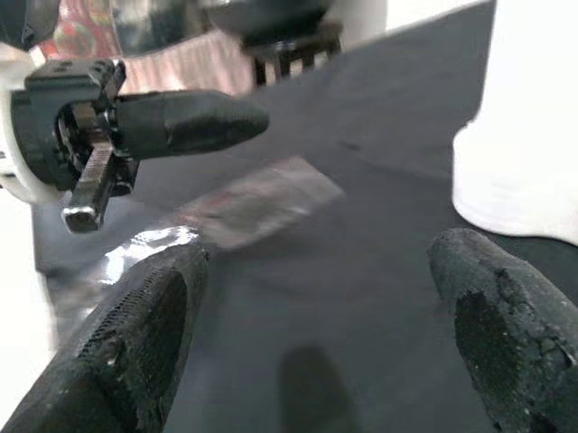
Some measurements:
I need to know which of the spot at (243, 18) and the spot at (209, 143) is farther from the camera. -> The spot at (243, 18).
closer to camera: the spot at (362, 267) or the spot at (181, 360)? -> The spot at (181, 360).
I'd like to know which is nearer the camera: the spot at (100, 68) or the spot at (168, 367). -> The spot at (168, 367).
